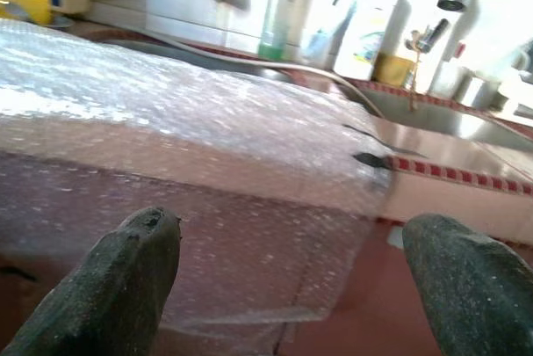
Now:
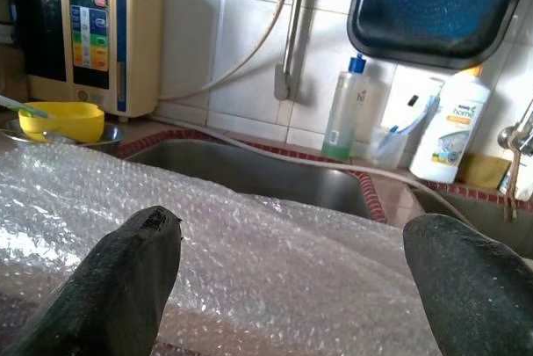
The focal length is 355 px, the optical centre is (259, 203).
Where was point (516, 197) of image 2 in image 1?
[417, 91]
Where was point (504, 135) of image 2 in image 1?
[410, 39]
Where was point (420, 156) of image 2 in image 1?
[341, 57]
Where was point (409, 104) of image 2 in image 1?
[333, 4]
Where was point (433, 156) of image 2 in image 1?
[353, 54]
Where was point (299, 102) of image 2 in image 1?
[235, 5]
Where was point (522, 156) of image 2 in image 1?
[421, 54]
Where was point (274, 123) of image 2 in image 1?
[212, 27]
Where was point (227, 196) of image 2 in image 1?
[186, 65]
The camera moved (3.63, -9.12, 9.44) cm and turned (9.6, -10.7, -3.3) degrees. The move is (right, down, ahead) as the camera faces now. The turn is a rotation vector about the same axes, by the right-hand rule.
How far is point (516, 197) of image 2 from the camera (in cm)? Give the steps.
Same point in image 1: (417, 91)
Lens distortion: small
Corrected for the turn = (417, 91) rotated by (-9.6, 10.7, 3.3) degrees = (502, 157)
Parallax in y = 157 − 197 = -40 px
Pixels from centre = 157 − 203 = -46 px
Depth = (focal length × move down − pixels from centre × move ahead) / parallax = (355 × (-9.12) − (-46) × 9.44) / (-40) = (-3237.6 − (-434.24)) / (-40) = -2803.36 / (-40) = 70.1 cm
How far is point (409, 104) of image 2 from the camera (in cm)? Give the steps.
Same point in image 1: (333, 4)
Lens distortion: small
Corrected for the turn = (333, 4) rotated by (-9.6, 10.7, 3.3) degrees = (407, 73)
Parallax in y = 73 − 104 = -31 px
Pixels from centre = 73 − 203 = -130 px
Depth = (focal length × move down − pixels from centre × move ahead) / parallax = (355 × (-9.12) − (-130) × 9.44) / (-31) = (-3237.6 − (-1227.2)) / (-31) = -2010.4 / (-31) = 64.9 cm
